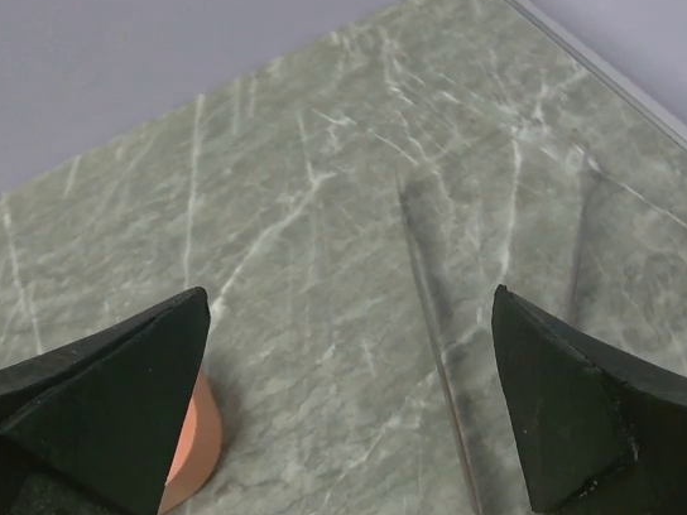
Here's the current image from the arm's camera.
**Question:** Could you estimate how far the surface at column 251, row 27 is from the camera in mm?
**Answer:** It's about 514mm away.

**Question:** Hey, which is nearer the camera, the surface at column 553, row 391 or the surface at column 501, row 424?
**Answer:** That would be the surface at column 553, row 391.

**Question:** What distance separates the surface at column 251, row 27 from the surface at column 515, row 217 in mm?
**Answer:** About 344mm, straight-line.

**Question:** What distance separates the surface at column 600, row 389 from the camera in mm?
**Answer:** Approximately 80mm.

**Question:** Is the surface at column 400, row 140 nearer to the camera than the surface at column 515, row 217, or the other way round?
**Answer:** That's the surface at column 515, row 217.

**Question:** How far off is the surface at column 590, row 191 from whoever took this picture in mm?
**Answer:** The surface at column 590, row 191 sits about 356mm away.

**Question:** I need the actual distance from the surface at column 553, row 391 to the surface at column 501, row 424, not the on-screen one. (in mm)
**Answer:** 214mm or so.

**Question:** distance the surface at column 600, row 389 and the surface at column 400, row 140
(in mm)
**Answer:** approx 373mm

